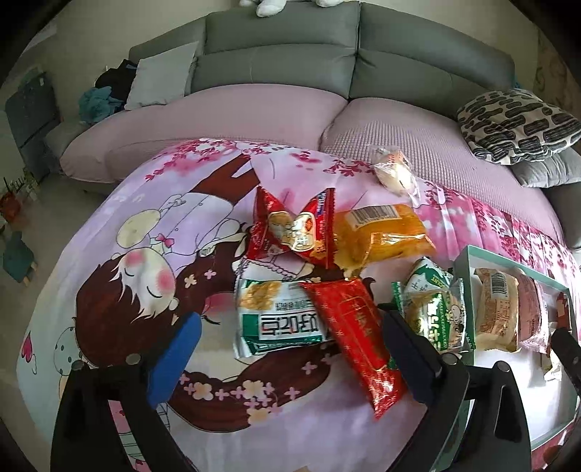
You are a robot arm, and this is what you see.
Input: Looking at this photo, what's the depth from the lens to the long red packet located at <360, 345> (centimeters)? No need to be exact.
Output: 14 centimeters.
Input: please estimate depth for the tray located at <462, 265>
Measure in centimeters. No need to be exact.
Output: 18 centimeters.
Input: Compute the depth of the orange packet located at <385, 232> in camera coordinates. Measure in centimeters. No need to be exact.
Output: 18 centimeters.
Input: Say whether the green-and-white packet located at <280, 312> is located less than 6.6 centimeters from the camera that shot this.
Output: No.
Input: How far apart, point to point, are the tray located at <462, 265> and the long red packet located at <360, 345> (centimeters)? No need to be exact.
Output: 15 centimeters.
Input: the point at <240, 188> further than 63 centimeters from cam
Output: No.
